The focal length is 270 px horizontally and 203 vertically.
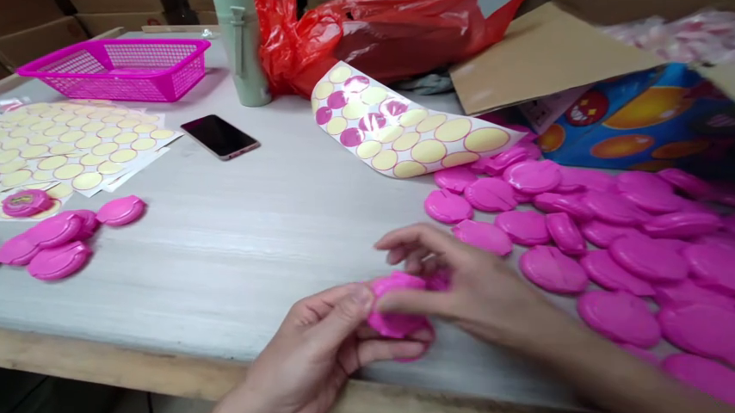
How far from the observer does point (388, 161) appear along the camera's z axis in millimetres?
399

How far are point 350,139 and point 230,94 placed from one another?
330 millimetres

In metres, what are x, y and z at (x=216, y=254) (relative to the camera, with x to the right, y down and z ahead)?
(-0.172, 0.076, 0.289)

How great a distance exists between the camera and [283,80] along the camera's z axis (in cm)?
45.6

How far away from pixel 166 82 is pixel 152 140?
186 mm

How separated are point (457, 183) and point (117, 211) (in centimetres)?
44.7

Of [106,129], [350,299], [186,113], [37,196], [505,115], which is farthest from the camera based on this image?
[505,115]

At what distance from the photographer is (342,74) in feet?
1.44

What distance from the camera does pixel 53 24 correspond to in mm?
737

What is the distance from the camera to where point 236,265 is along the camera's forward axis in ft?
0.94

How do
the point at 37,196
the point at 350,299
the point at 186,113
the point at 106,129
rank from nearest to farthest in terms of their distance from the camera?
the point at 350,299, the point at 37,196, the point at 106,129, the point at 186,113

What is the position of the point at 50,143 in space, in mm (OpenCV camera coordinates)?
(-523, -134, 317)

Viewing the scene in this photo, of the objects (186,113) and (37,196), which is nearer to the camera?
(37,196)

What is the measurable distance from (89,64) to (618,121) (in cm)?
102.0

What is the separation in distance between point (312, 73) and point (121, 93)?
0.42 meters

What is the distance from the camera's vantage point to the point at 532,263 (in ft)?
1.14

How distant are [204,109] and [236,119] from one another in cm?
9.5

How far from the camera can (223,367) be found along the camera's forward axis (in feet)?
0.73

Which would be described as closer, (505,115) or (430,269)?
(430,269)

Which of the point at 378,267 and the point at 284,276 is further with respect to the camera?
the point at 378,267

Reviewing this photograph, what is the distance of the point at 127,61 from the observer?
0.53 meters

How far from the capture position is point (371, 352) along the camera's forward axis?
228 millimetres

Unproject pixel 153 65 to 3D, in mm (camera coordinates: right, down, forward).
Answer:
(-561, -503, 552)
